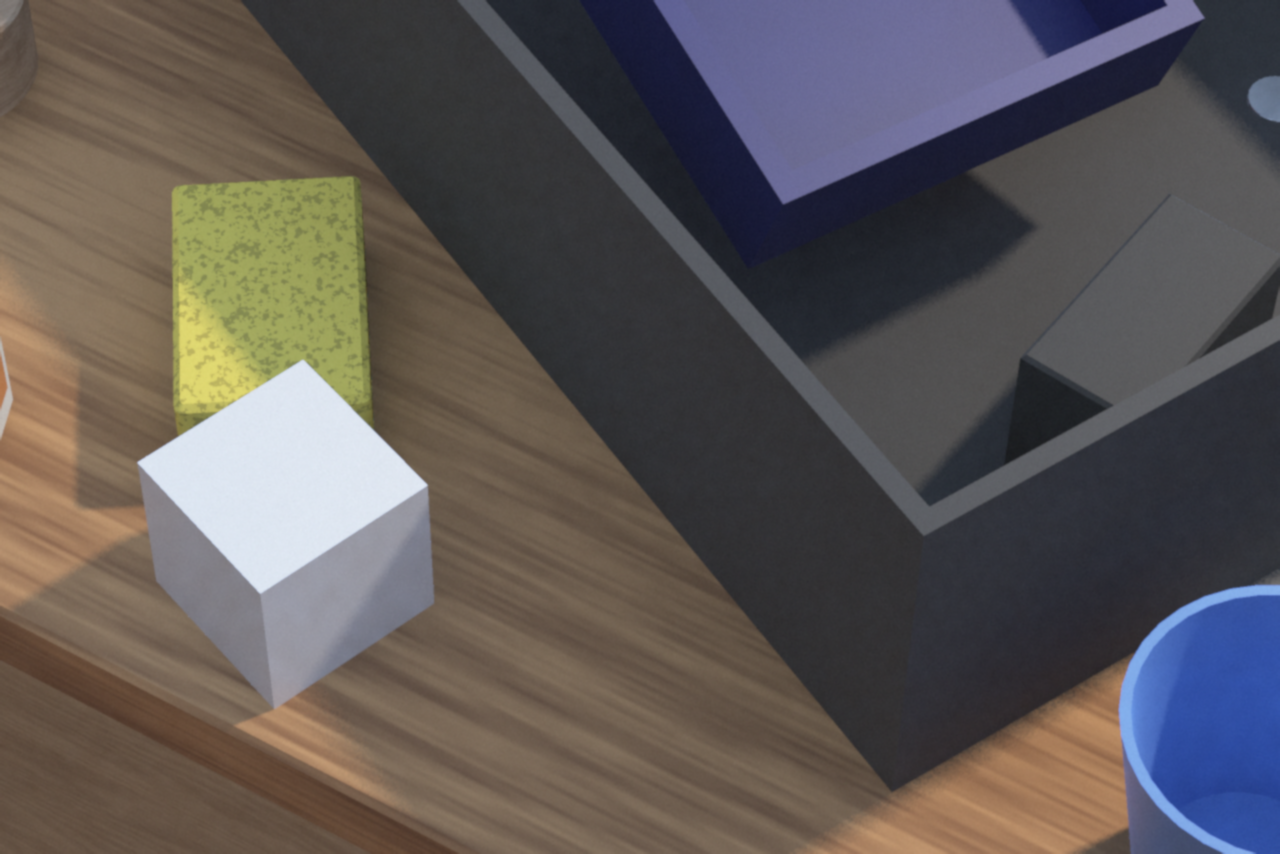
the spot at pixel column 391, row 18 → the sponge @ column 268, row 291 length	3 inches
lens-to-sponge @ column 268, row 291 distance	42 inches
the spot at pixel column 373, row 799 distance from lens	40 inches
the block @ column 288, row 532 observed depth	39 inches
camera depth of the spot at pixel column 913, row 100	42 inches
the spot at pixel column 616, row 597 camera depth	41 inches
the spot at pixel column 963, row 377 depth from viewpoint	43 inches
